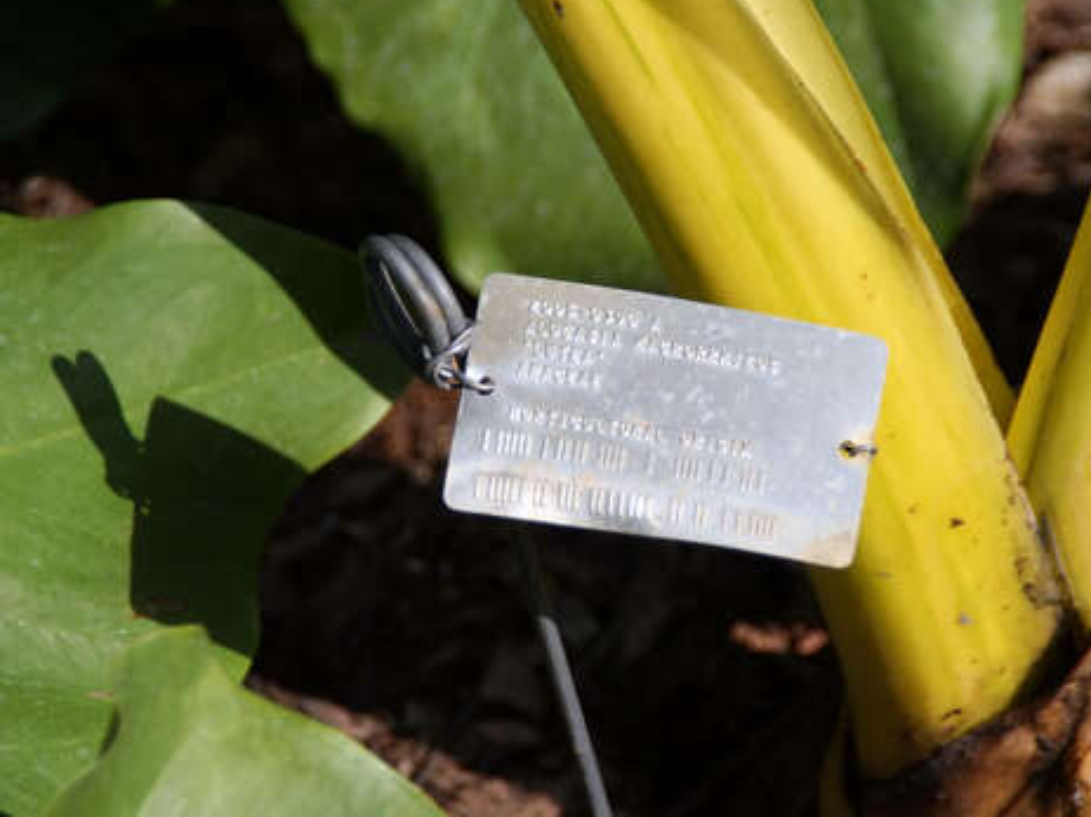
(1) Tell me how long the metal ring @ (418,311) is, end to end.
Solution: 3.8 cm
(2) Report the longest visible dimension of the rectangular aluminum tag @ (668,422).
Solution: 8.3 cm
(3) Calculate the distance from the rectangular aluminum tag @ (668,422) to the metal ring @ (418,311).
Solution: 5.5 cm
